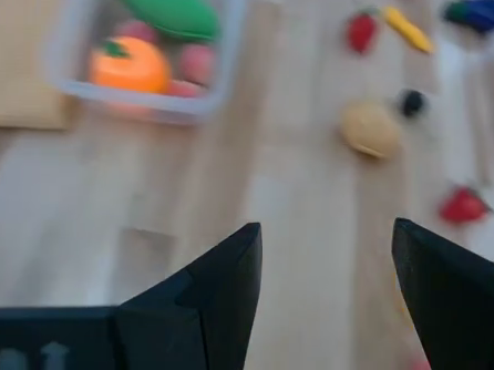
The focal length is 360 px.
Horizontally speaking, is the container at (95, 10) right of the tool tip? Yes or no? No
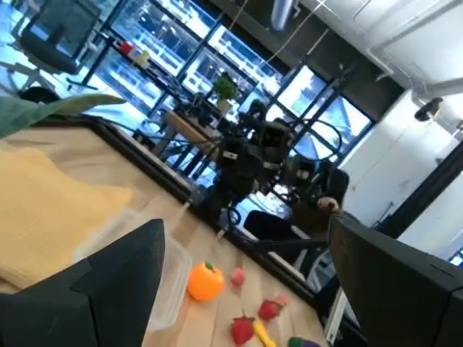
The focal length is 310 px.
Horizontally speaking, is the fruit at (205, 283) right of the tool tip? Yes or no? No
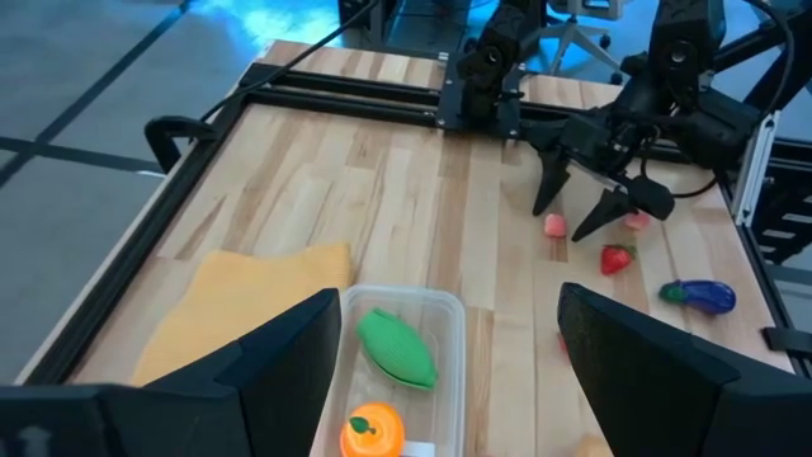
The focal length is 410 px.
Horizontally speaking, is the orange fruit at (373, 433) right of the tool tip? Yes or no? No
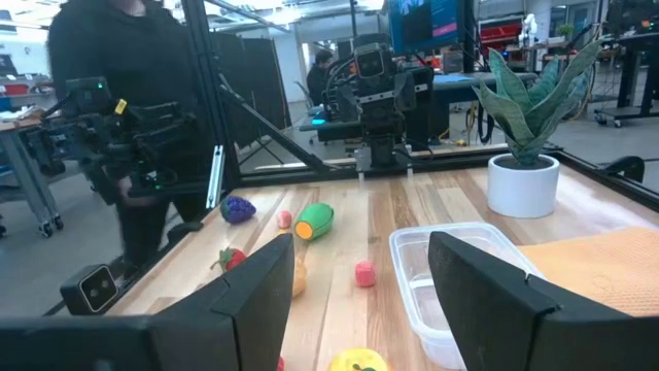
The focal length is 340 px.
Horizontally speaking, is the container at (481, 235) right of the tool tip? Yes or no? Yes
